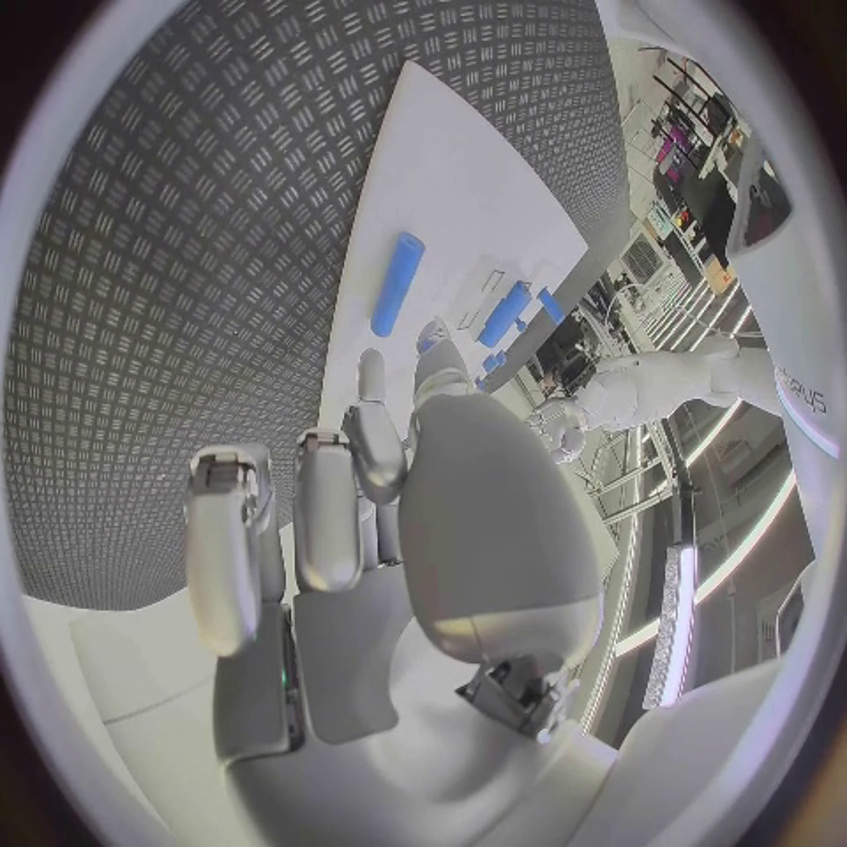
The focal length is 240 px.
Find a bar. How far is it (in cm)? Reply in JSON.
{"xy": [396, 284], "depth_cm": 11.4}
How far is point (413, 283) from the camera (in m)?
0.143
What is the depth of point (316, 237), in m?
0.087
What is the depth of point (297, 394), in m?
0.158
